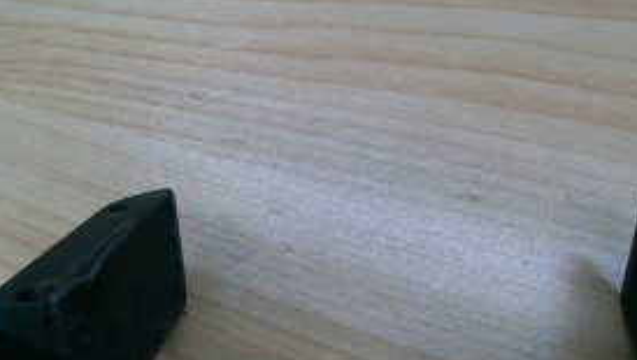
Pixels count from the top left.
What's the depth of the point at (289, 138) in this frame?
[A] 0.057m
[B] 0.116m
[B] 0.116m

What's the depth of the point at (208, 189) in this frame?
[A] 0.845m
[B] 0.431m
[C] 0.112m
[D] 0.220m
[C] 0.112m

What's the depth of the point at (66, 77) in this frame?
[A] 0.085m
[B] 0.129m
[B] 0.129m

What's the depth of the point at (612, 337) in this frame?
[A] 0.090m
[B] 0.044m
[A] 0.090m

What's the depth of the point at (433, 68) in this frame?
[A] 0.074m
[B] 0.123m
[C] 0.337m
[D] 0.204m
[B] 0.123m

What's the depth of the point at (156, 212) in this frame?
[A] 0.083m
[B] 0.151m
[A] 0.083m

